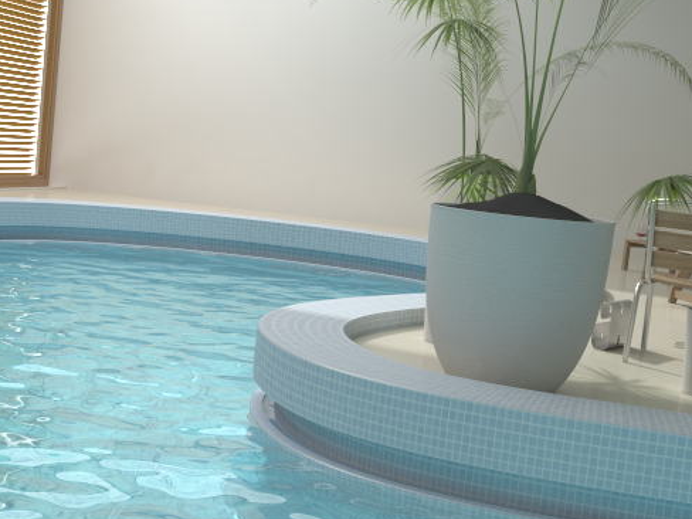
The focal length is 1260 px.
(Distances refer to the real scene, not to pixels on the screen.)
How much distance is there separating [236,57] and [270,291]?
5260 millimetres

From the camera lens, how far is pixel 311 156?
13380 millimetres

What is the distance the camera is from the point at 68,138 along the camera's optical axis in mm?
13964

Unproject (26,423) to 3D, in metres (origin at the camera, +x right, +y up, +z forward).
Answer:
(-1.13, -0.58, 4.37)

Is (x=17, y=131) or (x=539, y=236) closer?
(x=539, y=236)

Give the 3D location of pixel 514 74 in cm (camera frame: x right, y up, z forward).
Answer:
(166, 185, 1288)

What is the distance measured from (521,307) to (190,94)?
31.7 feet

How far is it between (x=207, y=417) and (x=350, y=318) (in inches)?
38.2

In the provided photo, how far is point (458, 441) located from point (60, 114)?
10795 mm

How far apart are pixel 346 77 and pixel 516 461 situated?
9627 mm

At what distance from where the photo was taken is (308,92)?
13339 mm

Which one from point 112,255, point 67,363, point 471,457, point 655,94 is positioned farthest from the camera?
point 655,94

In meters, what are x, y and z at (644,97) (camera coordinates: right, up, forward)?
(2.87, 1.58, 12.63)

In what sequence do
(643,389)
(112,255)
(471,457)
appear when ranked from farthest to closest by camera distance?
(112,255) → (643,389) → (471,457)

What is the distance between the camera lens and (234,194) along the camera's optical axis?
13.6 m

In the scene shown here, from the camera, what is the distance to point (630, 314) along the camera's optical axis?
6133mm

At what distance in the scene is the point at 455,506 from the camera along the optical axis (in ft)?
13.1

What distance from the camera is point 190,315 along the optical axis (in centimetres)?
732

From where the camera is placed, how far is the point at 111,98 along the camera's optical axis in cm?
1382

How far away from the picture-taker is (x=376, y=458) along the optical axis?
4.27m

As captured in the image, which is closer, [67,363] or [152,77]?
[67,363]

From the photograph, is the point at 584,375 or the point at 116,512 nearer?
the point at 116,512

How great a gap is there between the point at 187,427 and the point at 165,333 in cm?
202
